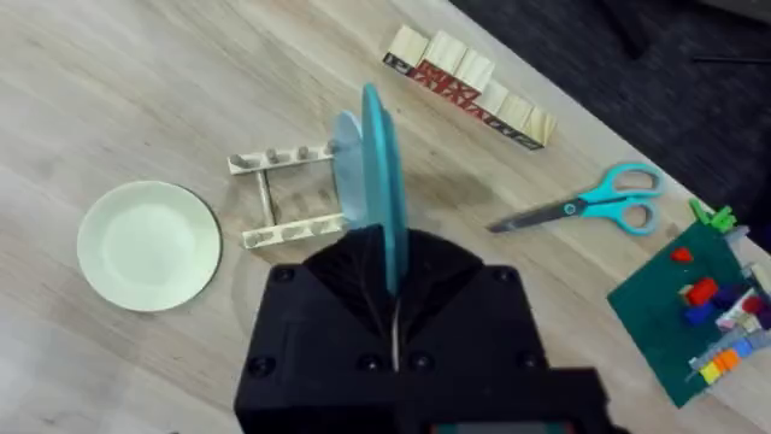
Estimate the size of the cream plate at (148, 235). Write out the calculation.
Actual size ≈ 11.3 cm
Edge pixels: (149, 181), (149, 310)
Size in pixels = 310 − 181 = 129 px
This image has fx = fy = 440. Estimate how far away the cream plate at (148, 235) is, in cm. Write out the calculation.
Depth = focal length × actual size / size in pixels = 440 × 11.3 / 129 = 38.5 cm
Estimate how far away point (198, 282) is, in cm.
39.5
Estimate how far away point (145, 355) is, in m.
0.39
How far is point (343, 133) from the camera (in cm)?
35.8
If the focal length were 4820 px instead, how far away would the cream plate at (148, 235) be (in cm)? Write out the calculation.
Depth = focal length × actual size / size in pixels = 4820 × 11.3 / 129 = 422.2 cm
